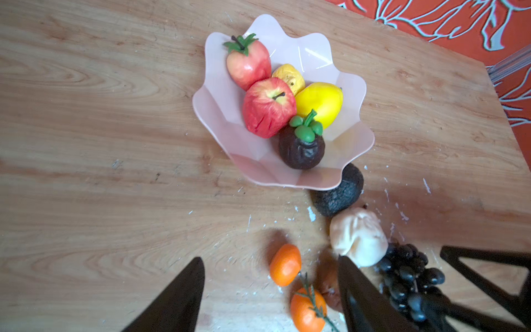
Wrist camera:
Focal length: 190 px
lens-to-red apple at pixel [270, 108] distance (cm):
23
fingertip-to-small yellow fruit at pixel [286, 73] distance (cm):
24
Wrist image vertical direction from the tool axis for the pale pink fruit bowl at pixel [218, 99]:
up
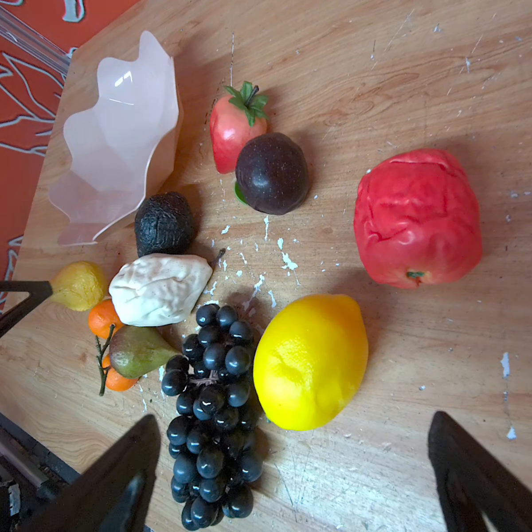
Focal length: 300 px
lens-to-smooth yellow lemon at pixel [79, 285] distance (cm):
35
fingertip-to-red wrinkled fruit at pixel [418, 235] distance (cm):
10
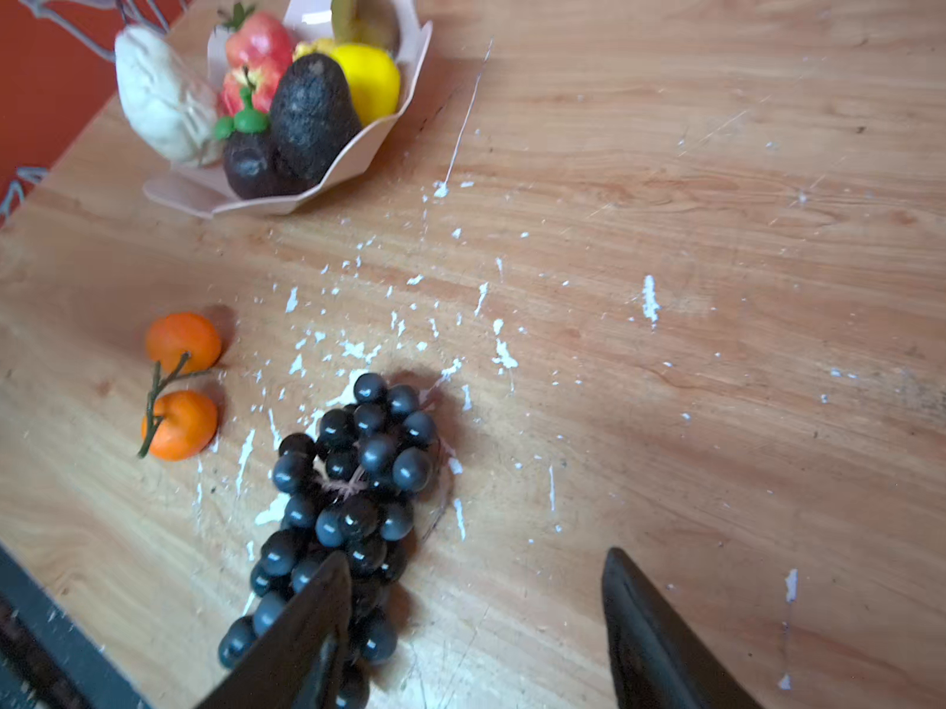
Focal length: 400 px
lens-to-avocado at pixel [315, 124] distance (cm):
25
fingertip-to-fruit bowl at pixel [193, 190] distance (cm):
37
